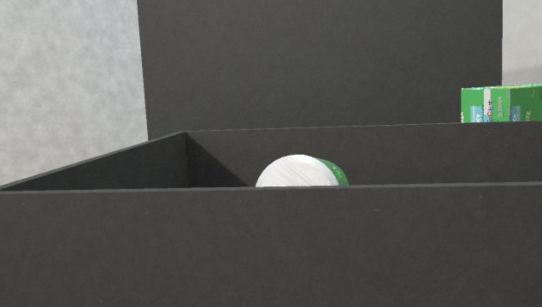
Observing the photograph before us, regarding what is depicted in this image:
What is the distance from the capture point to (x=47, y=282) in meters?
0.278

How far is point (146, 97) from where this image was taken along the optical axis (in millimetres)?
1681

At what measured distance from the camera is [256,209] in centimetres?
25.4

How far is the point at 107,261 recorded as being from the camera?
0.271m

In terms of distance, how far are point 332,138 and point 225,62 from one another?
1.126m

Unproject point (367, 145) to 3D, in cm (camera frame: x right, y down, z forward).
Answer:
(9.1, -0.7, 53.3)

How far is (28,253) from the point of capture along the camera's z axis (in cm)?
27.7

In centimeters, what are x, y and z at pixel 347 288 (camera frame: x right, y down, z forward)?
(3.4, 6.0, 25.2)

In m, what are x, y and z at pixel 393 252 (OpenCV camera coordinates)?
(0.054, 0.043, 0.246)

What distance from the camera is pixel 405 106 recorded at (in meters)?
1.541

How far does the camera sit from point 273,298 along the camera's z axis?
0.849 ft

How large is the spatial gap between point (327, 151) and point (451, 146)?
11.5 cm

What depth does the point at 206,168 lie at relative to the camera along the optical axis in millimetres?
564

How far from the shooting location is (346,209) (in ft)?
0.811
